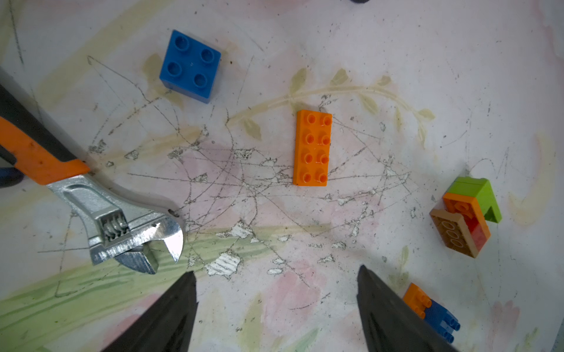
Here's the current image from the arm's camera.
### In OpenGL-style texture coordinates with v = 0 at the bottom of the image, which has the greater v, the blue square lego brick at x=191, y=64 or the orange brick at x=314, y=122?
the blue square lego brick

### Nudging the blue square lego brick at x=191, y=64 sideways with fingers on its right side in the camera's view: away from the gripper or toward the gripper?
away from the gripper

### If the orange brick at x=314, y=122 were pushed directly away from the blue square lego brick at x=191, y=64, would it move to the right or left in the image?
right

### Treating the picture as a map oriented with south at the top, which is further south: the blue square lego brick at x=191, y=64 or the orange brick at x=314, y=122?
the blue square lego brick

